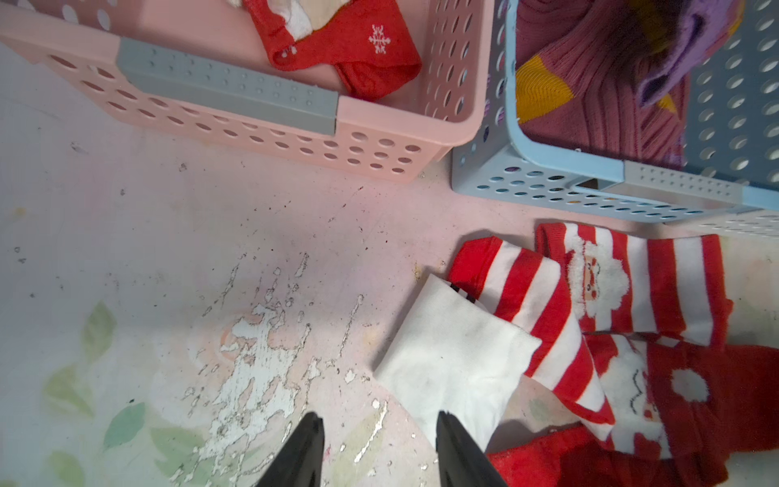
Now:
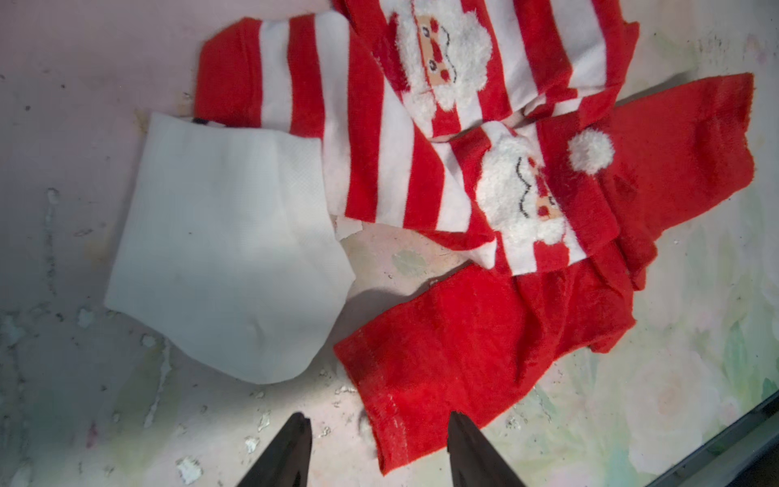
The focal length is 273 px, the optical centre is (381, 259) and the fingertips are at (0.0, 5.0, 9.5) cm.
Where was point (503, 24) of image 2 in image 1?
[638, 273]
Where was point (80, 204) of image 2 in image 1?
[371, 308]
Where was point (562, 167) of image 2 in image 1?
[664, 385]
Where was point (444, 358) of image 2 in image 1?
out of view
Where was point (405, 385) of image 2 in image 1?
out of view
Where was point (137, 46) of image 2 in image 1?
[428, 230]
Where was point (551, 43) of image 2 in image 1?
[671, 300]
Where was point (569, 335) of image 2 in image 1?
out of view
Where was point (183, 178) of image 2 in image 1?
[447, 324]
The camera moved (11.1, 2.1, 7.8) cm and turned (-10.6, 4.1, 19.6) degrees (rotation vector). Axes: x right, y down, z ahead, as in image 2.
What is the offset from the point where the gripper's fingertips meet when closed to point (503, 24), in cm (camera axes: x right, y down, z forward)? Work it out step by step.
Match in image 1: (638, 273)
Lens distortion: small, but non-square pixels can throw off triangulation
Estimated depth ≈ 14.9 cm
Right of the camera ≈ 6.7 cm
Down from the camera ≈ -12.0 cm
Offset = (right, down, depth) − fingertips = (6.7, -12.0, 14.9) − (0.0, 5.0, 9.5) = (6.7, -17.0, 5.4) cm
Would the fingertips close on that exact spot? no
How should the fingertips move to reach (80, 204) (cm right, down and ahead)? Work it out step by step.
Match in image 1: (371, 308)
Lens distortion: small
Corrected for the turn = (371, 308) rotated by (10.6, -4.1, -19.6) degrees = (360, 262)
Shift in x = 360 − 80 = 280 px
Pixels from centre = 360 − 381 = -21 px
Depth = (focal length × move right − pixels from centre × move ahead) ÷ shift = (273 × 11.1 − (-21) × 7.8) ÷ 280 = (3030.3 − (-163.8)) ÷ 280 = 3194.1 ÷ 280 = 11.4 cm
Right of the camera = (x − centre x) × depth ÷ focal length = (80 − 381) × 11.4 ÷ 273 = -12.6 cm
Down from the camera = (y − centre y) × depth ÷ focal length = (204 − 259) × 11.4 ÷ 273 = -2.3 cm
Offset = (right, down, depth) − fingertips = (-12.6, -2.3, 11.4) − (0.0, 5.0, 9.5) = (-12.6, -7.3, 1.9) cm
Would the fingertips close on that exact spot? no
